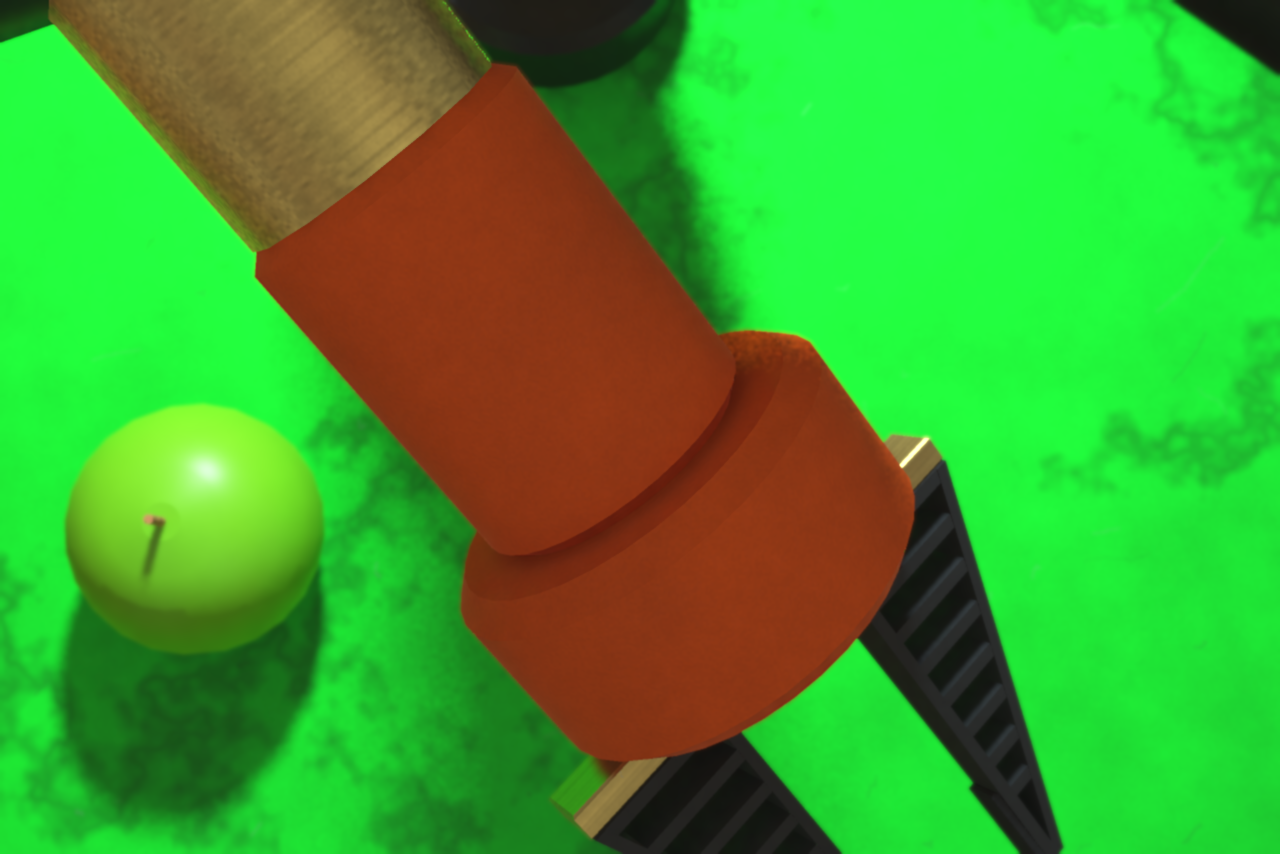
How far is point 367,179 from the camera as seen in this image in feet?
0.695

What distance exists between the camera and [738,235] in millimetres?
453

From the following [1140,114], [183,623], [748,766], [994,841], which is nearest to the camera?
[748,766]

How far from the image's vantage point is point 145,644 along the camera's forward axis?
396 millimetres

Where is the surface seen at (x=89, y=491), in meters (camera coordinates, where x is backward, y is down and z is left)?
(-0.384, 0.017, 0.146)

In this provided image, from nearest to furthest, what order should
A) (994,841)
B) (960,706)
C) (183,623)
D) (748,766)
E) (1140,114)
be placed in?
1. (748,766)
2. (960,706)
3. (183,623)
4. (994,841)
5. (1140,114)

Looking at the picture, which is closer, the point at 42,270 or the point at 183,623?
the point at 183,623

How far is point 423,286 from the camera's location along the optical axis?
0.215 m

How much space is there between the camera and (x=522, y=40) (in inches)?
16.74

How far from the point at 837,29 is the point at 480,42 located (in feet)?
0.378

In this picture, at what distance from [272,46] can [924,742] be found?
1.001 feet

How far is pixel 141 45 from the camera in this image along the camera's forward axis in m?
0.205

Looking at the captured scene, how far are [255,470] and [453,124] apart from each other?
198 millimetres

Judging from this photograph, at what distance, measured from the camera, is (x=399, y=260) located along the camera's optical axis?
21.4 cm

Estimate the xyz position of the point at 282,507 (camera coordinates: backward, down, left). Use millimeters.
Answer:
(-390, 22, 96)

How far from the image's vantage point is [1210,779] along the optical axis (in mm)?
433

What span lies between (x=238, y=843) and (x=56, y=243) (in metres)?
0.192

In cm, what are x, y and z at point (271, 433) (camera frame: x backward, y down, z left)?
(-40.5, 0.2, 10.3)

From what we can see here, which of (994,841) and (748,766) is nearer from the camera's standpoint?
(748,766)

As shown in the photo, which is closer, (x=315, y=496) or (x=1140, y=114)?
(x=315, y=496)

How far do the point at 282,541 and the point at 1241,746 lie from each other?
287 mm

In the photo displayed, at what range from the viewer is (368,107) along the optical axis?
8.25 inches
